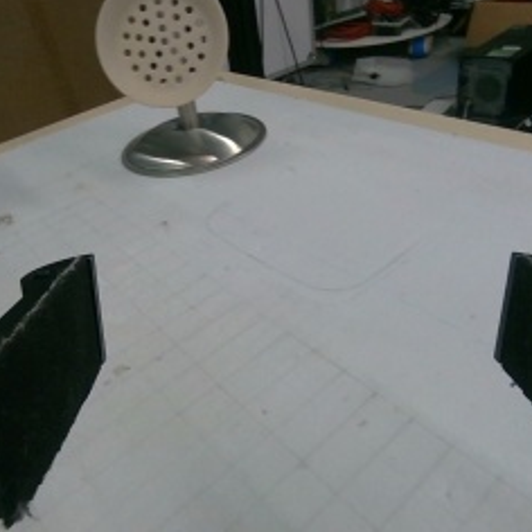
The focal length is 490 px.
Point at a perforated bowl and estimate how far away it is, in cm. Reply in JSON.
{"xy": [163, 28], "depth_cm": 42.6}
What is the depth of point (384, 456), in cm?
19.8
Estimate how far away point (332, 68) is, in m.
2.796
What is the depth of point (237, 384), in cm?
24.0
